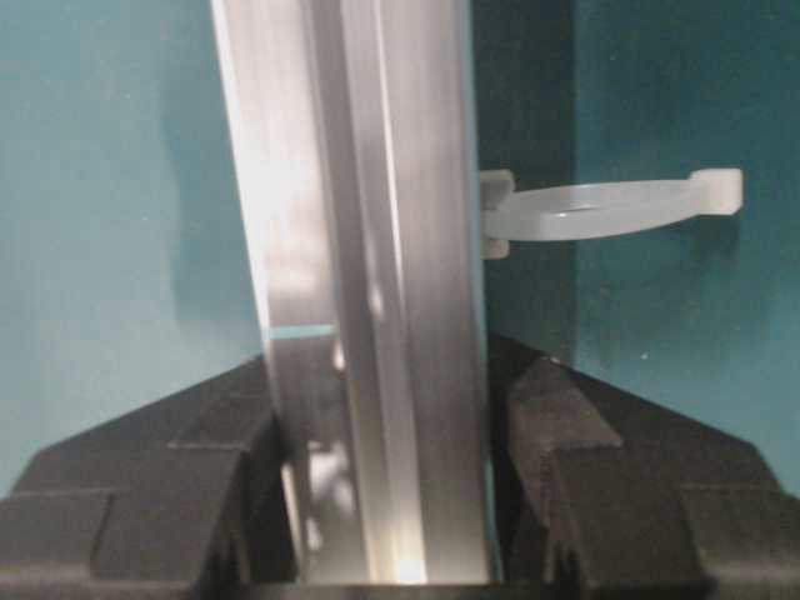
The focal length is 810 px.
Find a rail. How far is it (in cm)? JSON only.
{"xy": [361, 251], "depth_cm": 11.1}
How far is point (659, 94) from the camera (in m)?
0.146
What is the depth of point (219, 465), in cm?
9.0
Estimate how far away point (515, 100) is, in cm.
14.8
